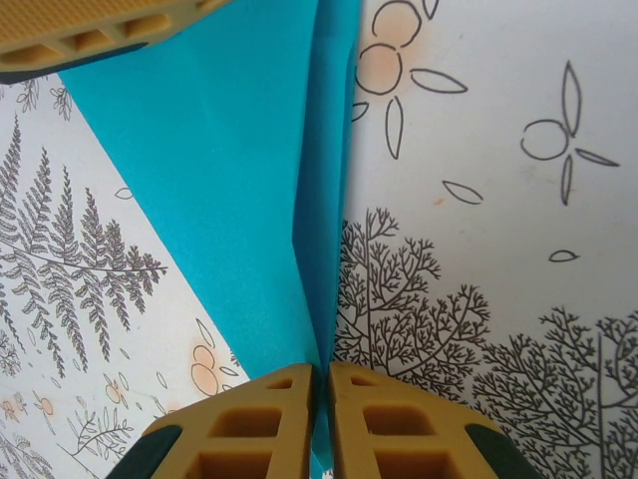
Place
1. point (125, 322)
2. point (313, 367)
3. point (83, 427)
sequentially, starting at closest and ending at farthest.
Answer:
point (313, 367) → point (125, 322) → point (83, 427)

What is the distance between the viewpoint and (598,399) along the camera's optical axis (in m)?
0.067

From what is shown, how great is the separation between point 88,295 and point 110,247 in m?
0.026

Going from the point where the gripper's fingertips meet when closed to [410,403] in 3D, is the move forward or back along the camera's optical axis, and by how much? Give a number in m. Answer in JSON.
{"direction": "back", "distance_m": 0.022}

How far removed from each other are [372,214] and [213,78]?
0.050m

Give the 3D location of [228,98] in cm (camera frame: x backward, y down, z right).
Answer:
(-9.2, -3.3, -2.1)

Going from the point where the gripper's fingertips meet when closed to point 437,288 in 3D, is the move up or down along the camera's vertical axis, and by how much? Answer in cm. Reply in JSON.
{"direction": "up", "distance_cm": 2.4}

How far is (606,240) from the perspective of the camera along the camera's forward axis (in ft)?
0.203

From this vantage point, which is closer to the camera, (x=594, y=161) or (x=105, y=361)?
(x=594, y=161)

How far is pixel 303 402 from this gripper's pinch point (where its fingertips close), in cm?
2.3

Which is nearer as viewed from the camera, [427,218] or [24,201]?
[427,218]

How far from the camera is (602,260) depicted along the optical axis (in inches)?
2.46

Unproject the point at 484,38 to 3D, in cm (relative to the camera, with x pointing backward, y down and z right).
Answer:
(-6.4, -3.3, 2.7)

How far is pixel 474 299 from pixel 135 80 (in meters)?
0.100

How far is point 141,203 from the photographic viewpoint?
115 mm

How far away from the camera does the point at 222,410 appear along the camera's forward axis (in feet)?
0.230

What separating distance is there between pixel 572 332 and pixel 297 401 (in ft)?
0.163

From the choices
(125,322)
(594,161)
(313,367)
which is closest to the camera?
(594,161)

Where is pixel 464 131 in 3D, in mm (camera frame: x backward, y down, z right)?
(-68, -19, 25)

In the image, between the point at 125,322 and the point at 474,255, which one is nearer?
the point at 474,255

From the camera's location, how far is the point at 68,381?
0.524 feet

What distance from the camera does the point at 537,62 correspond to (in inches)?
2.41

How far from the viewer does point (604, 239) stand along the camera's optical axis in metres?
0.062

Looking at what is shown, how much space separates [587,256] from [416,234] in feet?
0.093

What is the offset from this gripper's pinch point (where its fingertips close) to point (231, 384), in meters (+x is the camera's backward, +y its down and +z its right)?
(-0.018, 0.007, -0.026)

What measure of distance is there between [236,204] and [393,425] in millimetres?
61

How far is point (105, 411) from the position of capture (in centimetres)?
15.0
